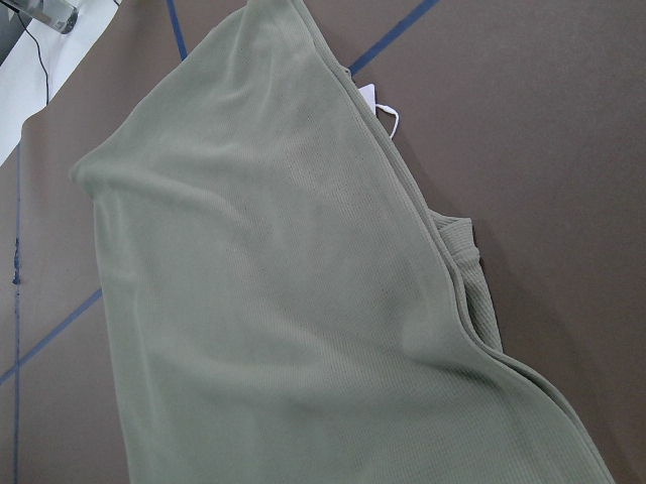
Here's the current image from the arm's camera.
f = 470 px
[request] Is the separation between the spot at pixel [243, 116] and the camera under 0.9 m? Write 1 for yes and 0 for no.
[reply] 1
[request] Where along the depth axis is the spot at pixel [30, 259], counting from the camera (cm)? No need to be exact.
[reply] 64 cm
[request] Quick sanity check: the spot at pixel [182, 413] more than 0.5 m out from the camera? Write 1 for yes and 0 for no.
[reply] 0
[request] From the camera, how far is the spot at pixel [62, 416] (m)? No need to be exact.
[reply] 0.49 m
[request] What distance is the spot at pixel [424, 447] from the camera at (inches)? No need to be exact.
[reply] 10 in
